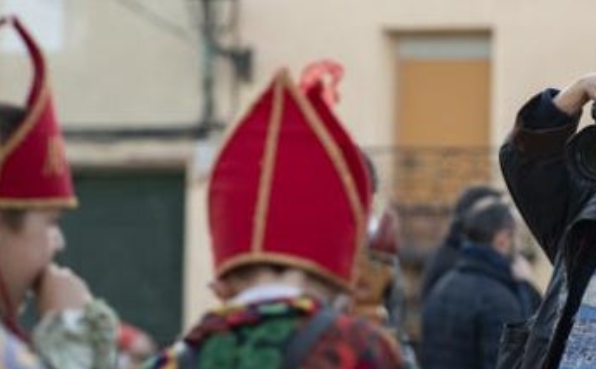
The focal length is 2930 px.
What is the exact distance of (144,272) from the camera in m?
26.2

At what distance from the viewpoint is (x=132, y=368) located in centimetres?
895

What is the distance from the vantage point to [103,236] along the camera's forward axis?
1036 inches

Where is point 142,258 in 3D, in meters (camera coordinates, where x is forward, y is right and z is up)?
(26.24, -1.39, -0.67)

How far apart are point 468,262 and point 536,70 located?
12.3 meters

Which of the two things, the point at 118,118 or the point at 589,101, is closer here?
the point at 589,101

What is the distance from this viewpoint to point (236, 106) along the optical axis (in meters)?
26.1

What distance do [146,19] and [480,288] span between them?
44.1 ft

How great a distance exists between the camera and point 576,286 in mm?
7208

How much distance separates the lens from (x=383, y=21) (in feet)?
84.2

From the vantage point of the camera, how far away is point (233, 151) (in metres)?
5.76

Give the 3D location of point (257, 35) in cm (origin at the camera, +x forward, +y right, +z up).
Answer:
(2621, -36, 133)

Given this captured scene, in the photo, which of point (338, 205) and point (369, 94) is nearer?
point (338, 205)

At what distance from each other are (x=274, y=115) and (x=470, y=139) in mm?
19854

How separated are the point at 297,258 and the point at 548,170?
6.19 feet

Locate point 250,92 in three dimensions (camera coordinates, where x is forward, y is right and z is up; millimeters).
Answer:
(26167, -424, 818)

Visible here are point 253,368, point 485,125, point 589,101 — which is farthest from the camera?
point 485,125

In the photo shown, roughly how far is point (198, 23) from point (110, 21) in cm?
78

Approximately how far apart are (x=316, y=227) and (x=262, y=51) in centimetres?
2055

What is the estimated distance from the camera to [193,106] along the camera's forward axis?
26075 mm

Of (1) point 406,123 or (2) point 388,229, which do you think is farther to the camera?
(1) point 406,123

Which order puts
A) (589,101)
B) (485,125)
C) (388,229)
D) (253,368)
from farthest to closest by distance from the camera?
(485,125) > (388,229) > (589,101) > (253,368)

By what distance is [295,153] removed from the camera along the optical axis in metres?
5.72
